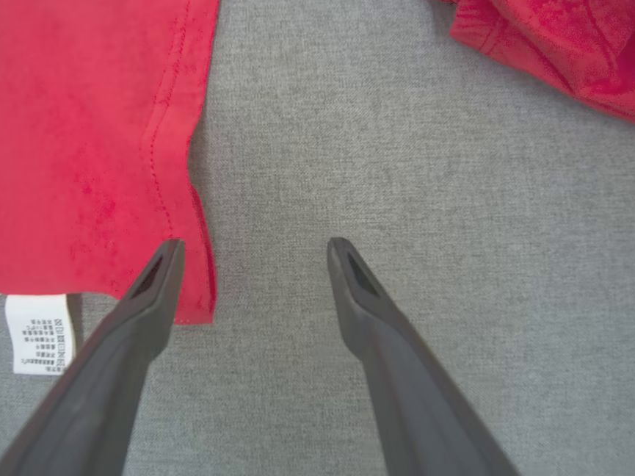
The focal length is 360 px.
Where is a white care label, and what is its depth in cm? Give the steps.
Pixel: (40, 333)
Opposite edges: (42, 296), (42, 375)
Size in the image = 375 - 296 = 79 px
Real size ~ 3.1 cm
Depth = focal length * real size / size in the image = 360 * 3.1 / 79 = 14.1 cm
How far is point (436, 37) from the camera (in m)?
0.147
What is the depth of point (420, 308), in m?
0.132
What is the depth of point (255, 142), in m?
0.142
